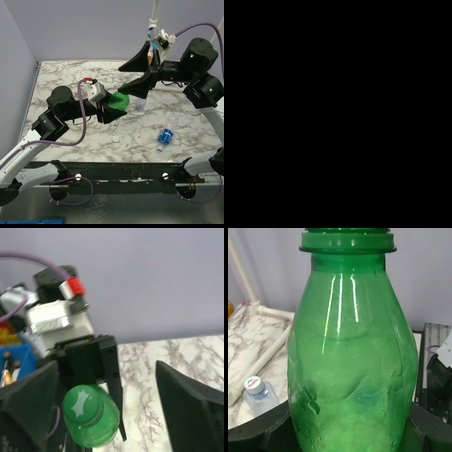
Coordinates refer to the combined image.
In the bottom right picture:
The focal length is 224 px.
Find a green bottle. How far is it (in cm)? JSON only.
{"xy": [349, 393], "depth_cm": 7.5}
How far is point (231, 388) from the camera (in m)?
0.586
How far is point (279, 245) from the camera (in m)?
0.726
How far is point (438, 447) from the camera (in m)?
0.056
